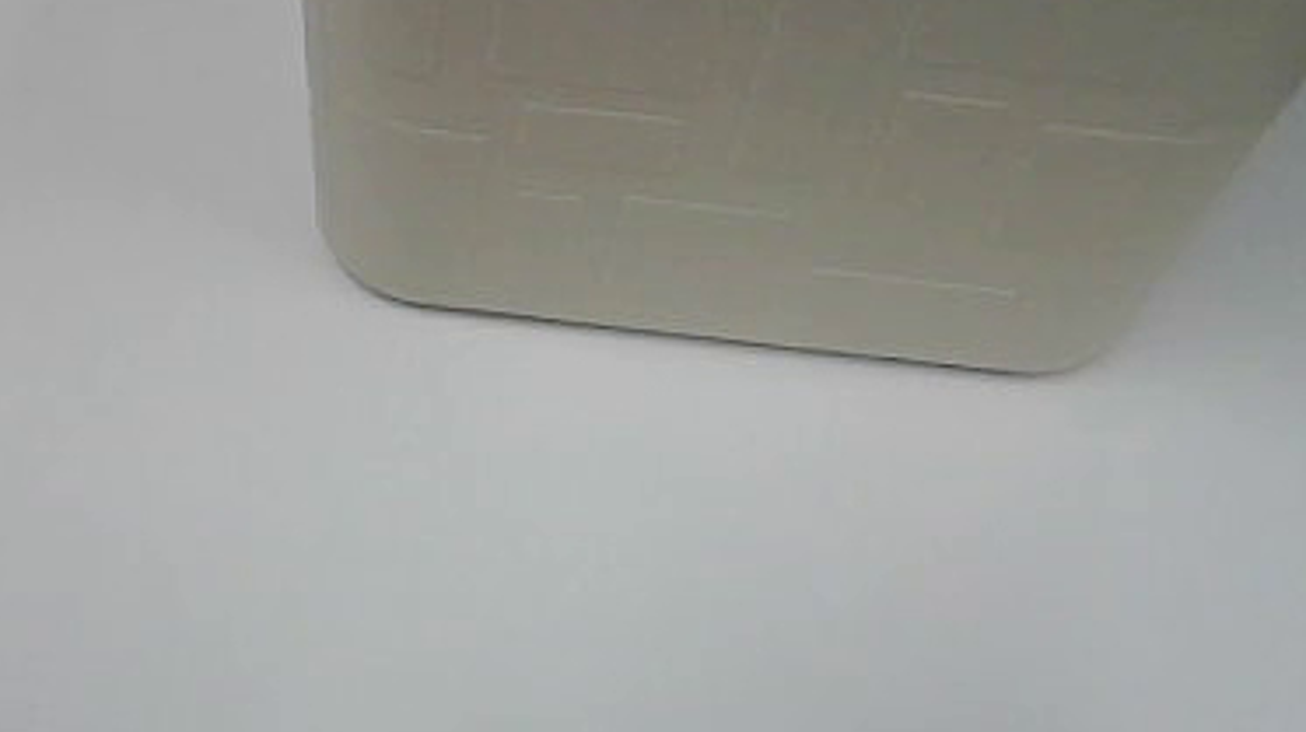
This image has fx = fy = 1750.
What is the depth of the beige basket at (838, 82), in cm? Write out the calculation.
Actual size ≈ 21.6 cm
Edge pixels: (309, 105), (1286, 105)
Size in the image = 1286 - 309 = 977 px
Distance from the camera = focal length · actual size / size in the image = 1750 · 21.6 / 977 = 38.7 cm
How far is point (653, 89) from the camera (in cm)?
39.1
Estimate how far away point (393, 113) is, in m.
0.408
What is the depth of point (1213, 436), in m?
0.458
